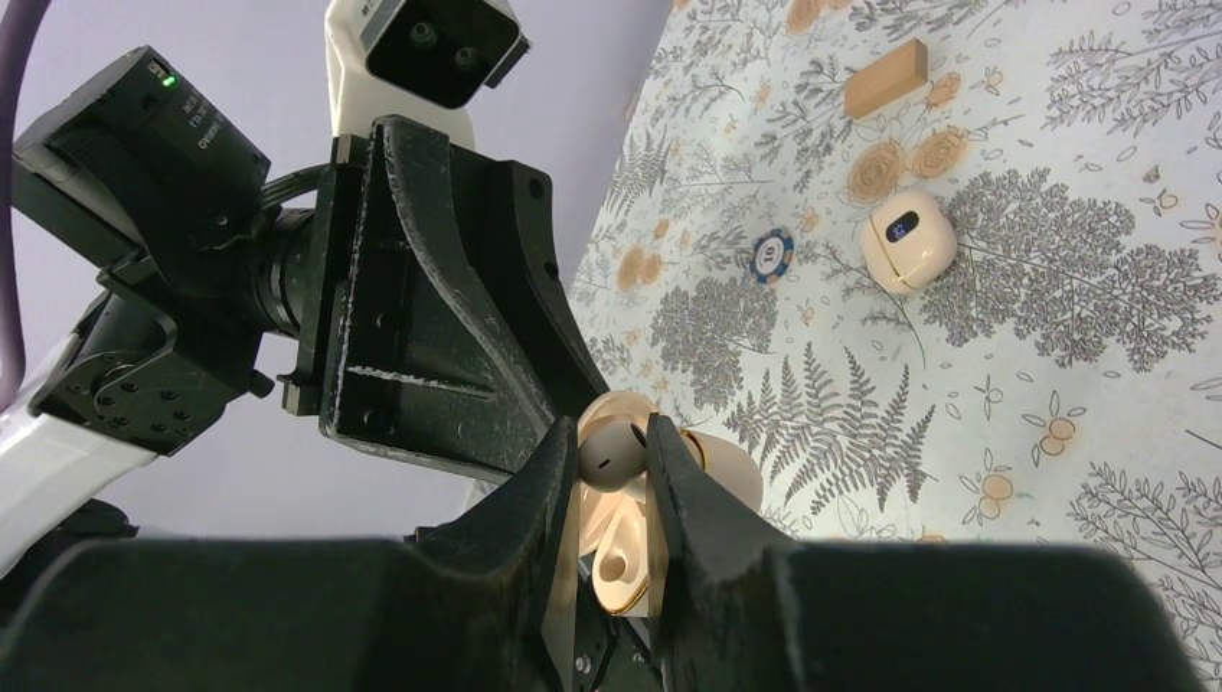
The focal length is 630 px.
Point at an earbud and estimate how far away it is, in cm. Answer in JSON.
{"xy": [613, 447], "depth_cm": 14.5}
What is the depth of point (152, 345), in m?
0.262
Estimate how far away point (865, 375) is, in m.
0.349
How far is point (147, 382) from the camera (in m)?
0.261
